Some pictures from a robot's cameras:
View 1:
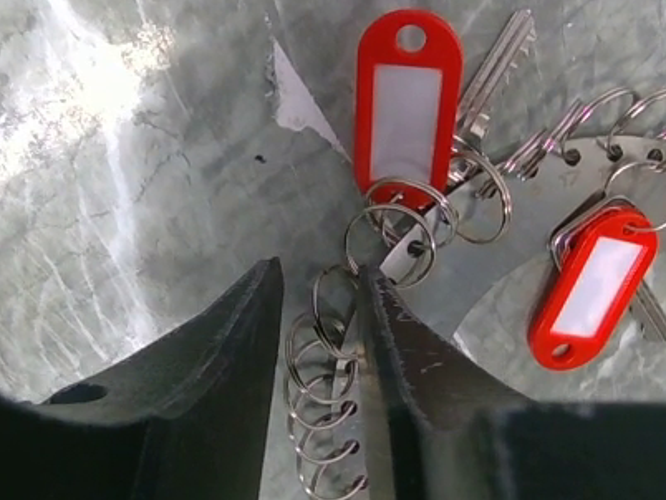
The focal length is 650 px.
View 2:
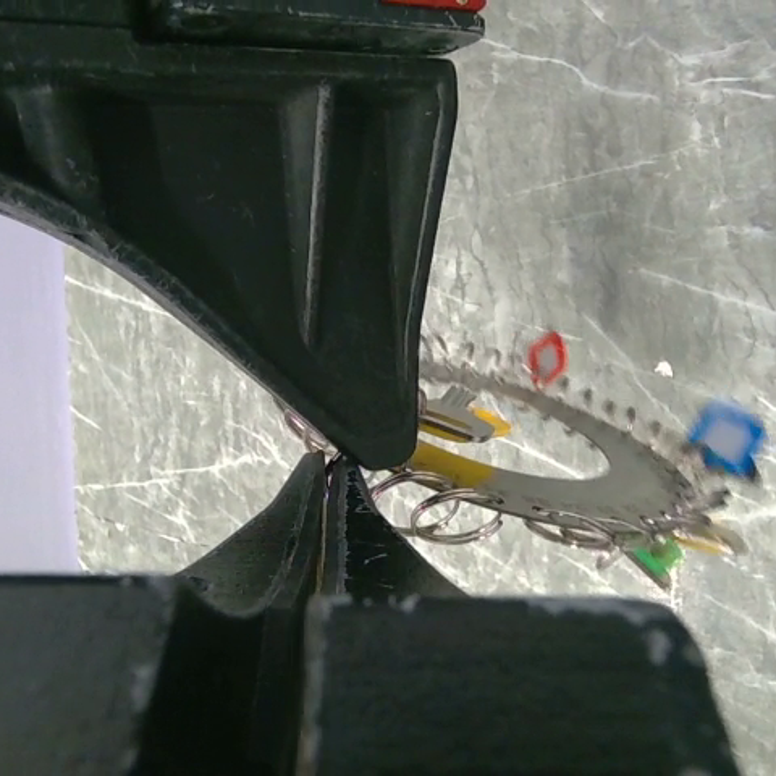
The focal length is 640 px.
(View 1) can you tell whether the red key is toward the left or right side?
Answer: right
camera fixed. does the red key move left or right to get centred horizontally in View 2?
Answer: left
